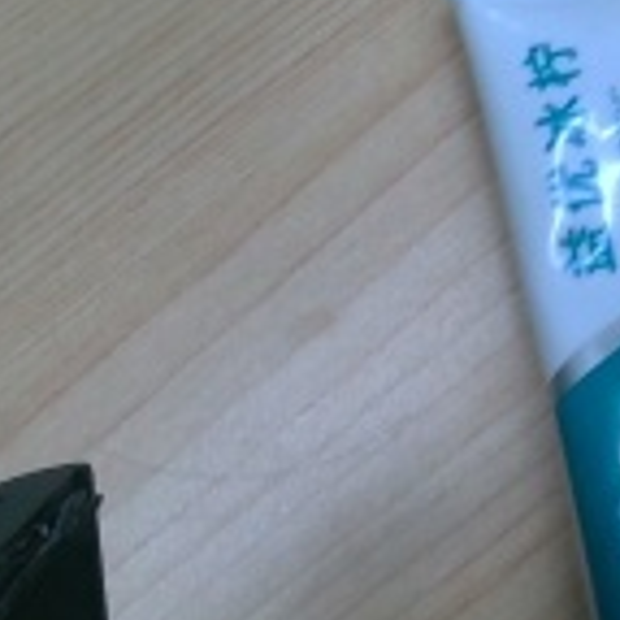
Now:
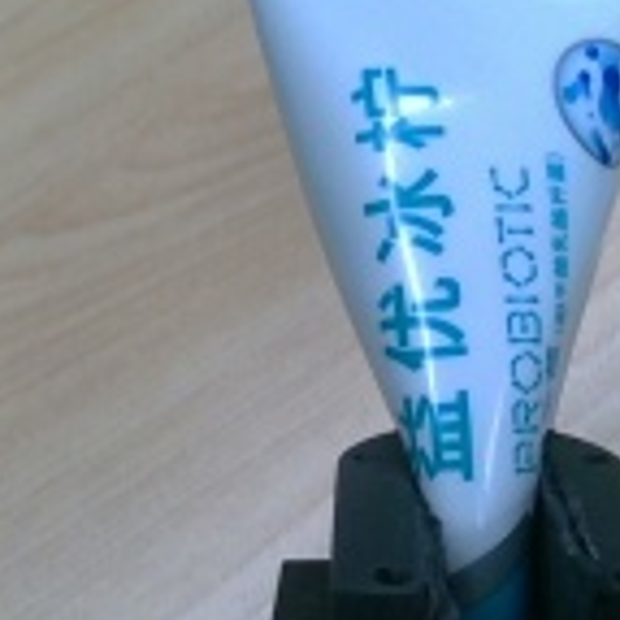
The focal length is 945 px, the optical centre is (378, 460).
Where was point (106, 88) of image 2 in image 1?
out of view
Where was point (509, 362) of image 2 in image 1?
moved
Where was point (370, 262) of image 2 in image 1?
moved
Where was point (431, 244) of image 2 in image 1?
moved
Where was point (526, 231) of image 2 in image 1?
moved
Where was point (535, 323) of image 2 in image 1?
moved
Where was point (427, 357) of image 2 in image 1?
moved
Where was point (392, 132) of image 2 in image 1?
moved
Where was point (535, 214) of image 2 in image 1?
moved
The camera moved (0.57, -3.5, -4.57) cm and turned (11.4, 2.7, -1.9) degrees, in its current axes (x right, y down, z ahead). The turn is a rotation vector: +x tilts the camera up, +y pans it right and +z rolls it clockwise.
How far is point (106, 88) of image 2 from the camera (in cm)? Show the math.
Match in image 1: out of view, so can't triangulate
Depth by eye ≈ 24.9 cm
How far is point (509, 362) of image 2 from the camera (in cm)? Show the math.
Match in image 1: it moved, so can't triangulate
Depth by eye ≈ 8.4 cm
